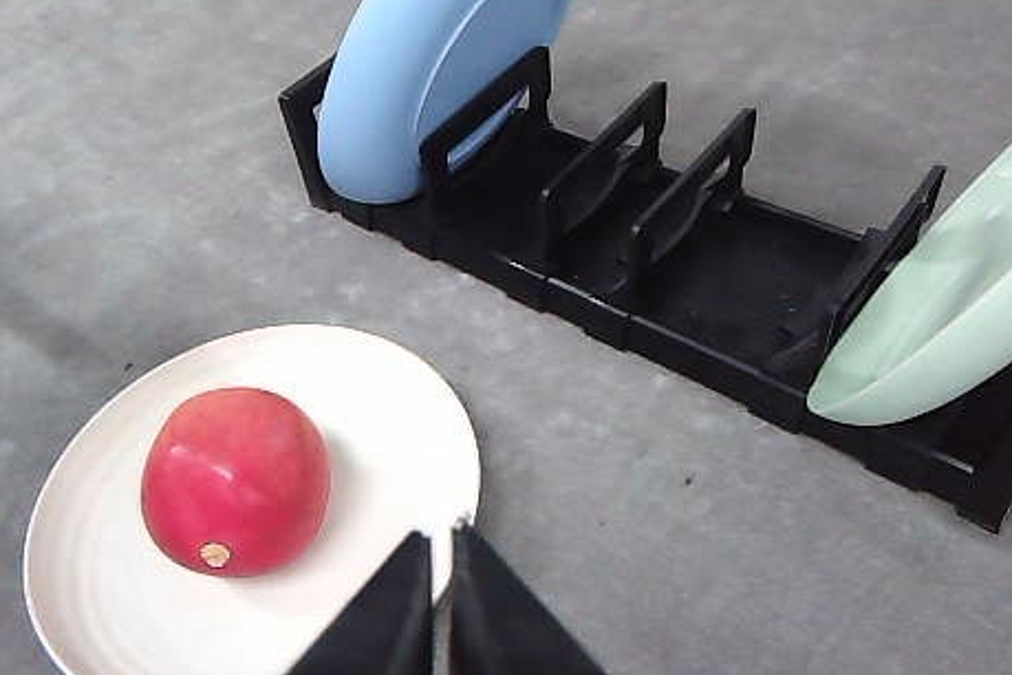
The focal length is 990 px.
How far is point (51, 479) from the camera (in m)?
0.462
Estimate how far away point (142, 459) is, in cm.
47.6
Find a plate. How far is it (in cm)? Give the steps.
Position in the image: (170, 643)
Edge pixels: (39, 633), (451, 391)
Apparent size = √((451 - 39)² + (633 - 391)²) = 478 px
Real size ≈ 20.3 cm
Distance from the camera = focal length × real size / apparent size = 990 × 20.3 / 478 = 42.0 cm
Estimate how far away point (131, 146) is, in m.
0.687
